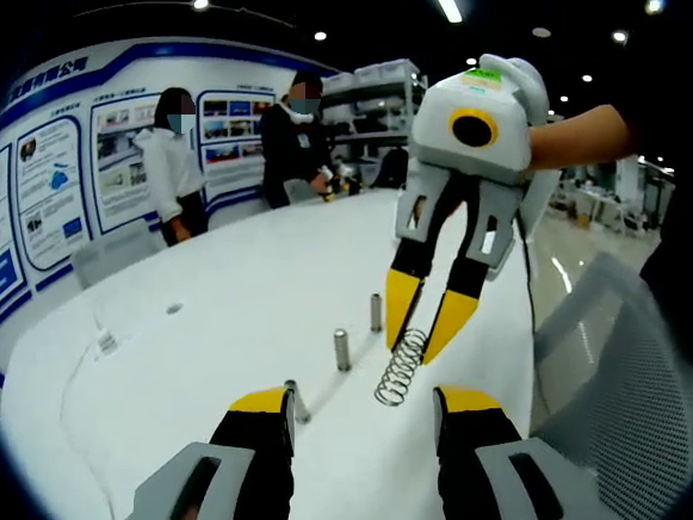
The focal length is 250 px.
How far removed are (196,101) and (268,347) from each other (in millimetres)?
2400

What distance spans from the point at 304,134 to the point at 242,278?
118.5 centimetres

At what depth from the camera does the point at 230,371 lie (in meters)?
0.282

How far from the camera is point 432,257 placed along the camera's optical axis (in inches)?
6.09

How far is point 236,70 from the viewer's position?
1.861 metres

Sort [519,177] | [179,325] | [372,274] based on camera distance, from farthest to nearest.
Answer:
[372,274] > [179,325] > [519,177]

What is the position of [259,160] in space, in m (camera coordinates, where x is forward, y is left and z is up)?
(2.439, 0.932, 1.062)

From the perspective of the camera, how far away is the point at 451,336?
130 millimetres

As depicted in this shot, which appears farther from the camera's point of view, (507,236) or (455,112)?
(507,236)

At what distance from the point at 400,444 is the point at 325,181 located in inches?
52.87

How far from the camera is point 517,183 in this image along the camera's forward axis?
13.5 cm

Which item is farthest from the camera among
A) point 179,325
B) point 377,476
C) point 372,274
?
point 372,274

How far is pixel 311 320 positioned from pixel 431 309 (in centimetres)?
18.9

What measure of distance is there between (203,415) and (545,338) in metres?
0.456

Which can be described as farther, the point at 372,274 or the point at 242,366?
the point at 372,274

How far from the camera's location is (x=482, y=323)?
333 millimetres

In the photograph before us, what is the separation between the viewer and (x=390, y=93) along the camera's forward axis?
91.77 inches

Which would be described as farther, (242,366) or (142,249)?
(142,249)

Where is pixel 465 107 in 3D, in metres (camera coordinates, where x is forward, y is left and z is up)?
(0.103, -0.060, 0.080)

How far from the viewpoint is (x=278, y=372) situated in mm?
282

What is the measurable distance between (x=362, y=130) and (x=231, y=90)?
1409 mm

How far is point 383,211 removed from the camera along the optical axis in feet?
3.546

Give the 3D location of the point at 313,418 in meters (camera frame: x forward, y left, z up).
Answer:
(0.220, 0.036, -0.160)
